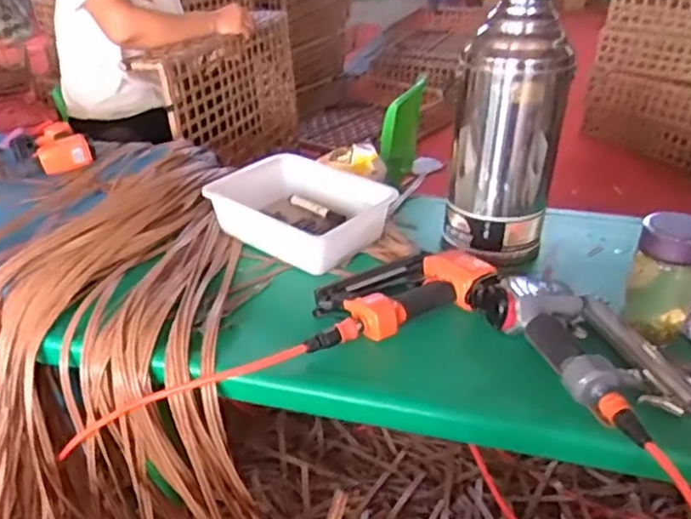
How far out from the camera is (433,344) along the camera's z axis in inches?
33.82

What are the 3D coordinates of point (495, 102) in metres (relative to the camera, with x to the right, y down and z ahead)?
(0.208, -0.217, 0.956)

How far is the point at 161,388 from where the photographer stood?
2.585 feet

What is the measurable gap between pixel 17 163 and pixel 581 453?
3.929ft

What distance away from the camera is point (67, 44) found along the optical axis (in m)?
1.864

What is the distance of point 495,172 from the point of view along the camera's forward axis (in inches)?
40.18

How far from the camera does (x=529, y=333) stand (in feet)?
2.776

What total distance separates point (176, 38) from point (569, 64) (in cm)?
112.8

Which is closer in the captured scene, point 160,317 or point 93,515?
point 160,317

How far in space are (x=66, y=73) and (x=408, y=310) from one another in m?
1.500

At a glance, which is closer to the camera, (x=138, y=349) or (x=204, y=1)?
(x=138, y=349)

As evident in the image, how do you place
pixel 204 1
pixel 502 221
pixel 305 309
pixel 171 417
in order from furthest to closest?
pixel 204 1 > pixel 502 221 > pixel 305 309 > pixel 171 417

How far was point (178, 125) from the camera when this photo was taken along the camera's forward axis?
1618 millimetres

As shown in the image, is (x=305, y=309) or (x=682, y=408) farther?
(x=305, y=309)

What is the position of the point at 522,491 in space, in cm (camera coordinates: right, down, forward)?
(34.1, 45.1, 123.2)

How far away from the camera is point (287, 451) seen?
4.256 feet

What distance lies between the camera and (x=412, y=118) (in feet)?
6.031

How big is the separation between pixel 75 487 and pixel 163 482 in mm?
195

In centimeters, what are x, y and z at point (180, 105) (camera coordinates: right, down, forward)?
(-41.3, -37.8, 162.0)

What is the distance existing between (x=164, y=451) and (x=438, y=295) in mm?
423

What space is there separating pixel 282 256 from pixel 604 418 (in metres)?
0.521

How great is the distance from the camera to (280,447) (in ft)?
4.224

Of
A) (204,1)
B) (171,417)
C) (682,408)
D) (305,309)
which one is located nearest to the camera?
(682,408)
